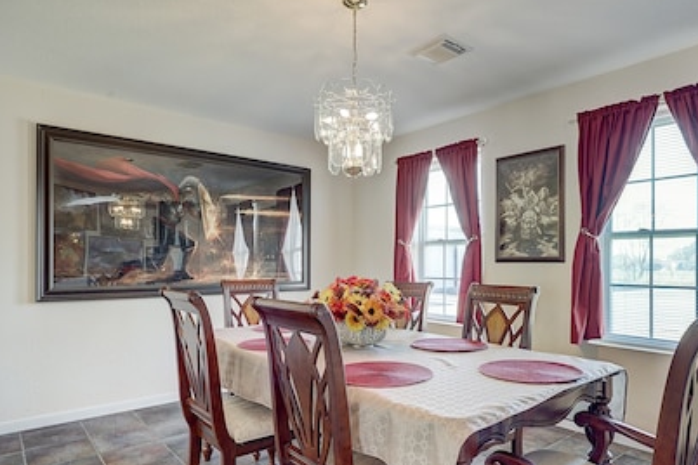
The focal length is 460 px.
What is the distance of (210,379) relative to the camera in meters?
1.97

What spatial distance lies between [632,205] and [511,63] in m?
1.28

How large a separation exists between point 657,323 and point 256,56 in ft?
10.3

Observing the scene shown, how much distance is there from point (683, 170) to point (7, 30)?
415cm

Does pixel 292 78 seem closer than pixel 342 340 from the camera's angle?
No

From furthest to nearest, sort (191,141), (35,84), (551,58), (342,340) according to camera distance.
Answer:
(191,141) → (35,84) → (551,58) → (342,340)

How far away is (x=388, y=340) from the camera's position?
253 centimetres

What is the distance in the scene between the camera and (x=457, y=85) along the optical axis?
347 centimetres

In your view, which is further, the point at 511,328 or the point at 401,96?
the point at 401,96

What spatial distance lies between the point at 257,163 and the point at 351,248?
145 cm

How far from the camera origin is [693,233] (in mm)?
2738

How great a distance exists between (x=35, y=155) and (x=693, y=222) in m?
4.53

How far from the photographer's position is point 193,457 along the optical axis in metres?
2.30

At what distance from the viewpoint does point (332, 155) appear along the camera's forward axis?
2605 millimetres

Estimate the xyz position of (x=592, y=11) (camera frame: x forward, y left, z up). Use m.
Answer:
(2.40, -1.30, 1.17)

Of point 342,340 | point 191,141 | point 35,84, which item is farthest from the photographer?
point 191,141

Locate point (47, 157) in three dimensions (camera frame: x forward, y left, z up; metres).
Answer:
(3.52, 2.20, 0.55)

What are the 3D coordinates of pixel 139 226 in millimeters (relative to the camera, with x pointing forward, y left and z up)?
(3852, 1691, 41)

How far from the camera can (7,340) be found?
3.36m

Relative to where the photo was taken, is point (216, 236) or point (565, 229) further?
point (216, 236)

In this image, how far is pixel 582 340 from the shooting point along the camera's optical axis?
120 inches

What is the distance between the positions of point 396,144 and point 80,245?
300cm

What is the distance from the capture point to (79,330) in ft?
11.9
